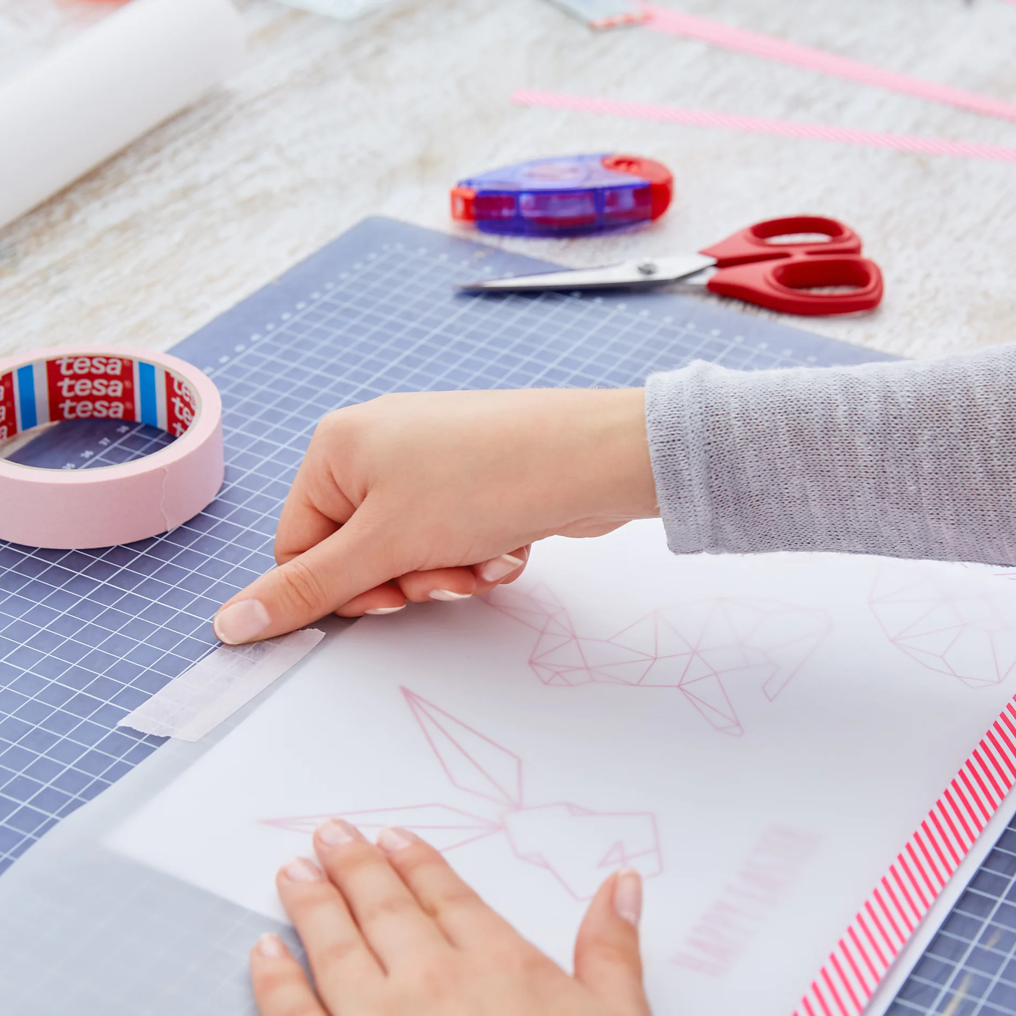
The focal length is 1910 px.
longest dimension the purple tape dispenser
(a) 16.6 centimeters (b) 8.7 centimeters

b

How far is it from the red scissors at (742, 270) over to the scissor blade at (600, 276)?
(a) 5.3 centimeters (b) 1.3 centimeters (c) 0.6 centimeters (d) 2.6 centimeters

a

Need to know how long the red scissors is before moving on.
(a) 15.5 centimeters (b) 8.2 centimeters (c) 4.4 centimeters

a

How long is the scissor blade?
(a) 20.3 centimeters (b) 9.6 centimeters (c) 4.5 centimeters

b

